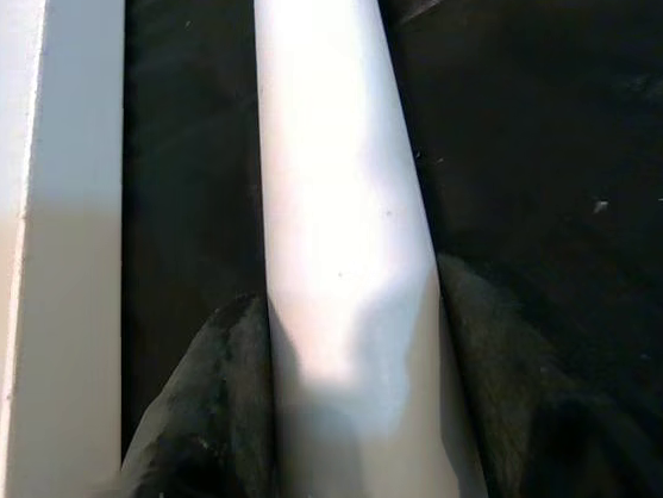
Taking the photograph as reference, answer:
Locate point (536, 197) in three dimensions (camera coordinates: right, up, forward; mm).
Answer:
(42, 11, 100)

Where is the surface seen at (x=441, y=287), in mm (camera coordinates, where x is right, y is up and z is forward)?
(21, -7, 93)

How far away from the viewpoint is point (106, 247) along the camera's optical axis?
4.91 inches

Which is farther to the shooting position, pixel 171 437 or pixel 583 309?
pixel 583 309

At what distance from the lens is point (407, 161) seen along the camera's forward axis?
0.105m

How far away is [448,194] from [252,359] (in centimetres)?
5.4

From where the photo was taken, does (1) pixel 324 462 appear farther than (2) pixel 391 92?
No

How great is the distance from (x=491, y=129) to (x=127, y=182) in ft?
0.336

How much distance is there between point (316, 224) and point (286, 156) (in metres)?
0.018

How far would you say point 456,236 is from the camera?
3.93 inches

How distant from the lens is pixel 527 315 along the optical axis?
7.1 centimetres

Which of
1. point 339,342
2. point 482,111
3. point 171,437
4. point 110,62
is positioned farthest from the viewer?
point 110,62

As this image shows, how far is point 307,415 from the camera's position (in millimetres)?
81

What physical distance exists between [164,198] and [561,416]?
110mm

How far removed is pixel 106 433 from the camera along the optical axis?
0.347 feet

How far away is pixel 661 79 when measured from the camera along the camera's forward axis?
3.97 inches

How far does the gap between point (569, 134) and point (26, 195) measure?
117 mm

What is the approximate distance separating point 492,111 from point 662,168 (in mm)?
35

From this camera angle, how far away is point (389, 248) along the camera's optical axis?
3.56 inches

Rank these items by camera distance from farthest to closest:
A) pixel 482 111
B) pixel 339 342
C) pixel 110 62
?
pixel 110 62
pixel 482 111
pixel 339 342

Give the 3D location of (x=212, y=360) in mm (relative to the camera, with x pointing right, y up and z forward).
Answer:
(-17, -16, 70)

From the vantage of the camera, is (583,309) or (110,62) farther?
(110,62)

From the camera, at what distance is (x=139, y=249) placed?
130 mm
